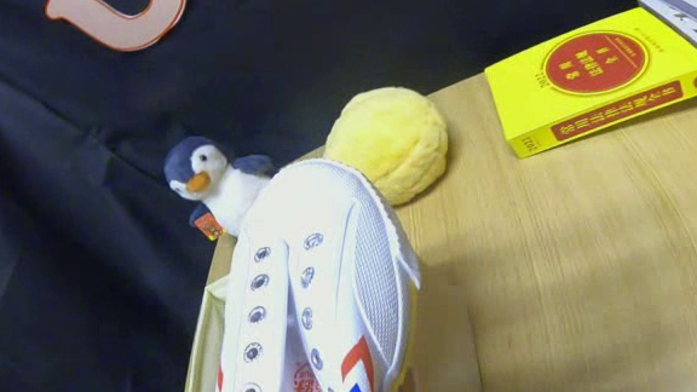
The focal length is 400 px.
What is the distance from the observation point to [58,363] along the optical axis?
651 millimetres

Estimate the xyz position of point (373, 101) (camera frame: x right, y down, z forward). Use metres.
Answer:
(0.029, -0.136, 0.480)

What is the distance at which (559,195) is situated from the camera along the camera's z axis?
1.222ft

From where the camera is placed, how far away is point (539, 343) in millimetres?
286

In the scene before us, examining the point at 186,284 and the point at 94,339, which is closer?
the point at 94,339

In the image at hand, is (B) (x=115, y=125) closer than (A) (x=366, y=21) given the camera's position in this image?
No

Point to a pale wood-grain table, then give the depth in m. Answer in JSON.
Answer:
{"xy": [666, 286], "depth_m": 0.244}

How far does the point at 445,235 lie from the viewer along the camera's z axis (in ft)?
1.412

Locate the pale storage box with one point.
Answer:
[442,370]

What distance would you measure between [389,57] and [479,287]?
0.496 meters

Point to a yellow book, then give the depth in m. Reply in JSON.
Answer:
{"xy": [593, 82], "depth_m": 0.368}

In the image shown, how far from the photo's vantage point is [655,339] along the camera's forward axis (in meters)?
0.223

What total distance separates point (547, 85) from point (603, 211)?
191 mm

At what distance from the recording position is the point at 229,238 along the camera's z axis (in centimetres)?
74.1

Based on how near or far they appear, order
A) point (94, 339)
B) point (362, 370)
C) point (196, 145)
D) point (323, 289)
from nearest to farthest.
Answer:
point (362, 370) → point (323, 289) → point (196, 145) → point (94, 339)

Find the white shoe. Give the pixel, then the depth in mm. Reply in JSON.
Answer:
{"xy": [315, 310], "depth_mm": 145}

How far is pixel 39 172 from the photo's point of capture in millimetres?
781

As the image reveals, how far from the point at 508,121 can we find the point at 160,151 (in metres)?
0.805

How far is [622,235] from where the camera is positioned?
301 mm

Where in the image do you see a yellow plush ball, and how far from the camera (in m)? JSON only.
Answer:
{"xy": [390, 144], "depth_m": 0.436}

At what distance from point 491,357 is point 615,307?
0.396ft

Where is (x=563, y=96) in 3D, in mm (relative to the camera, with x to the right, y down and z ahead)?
(237, -138, 391)
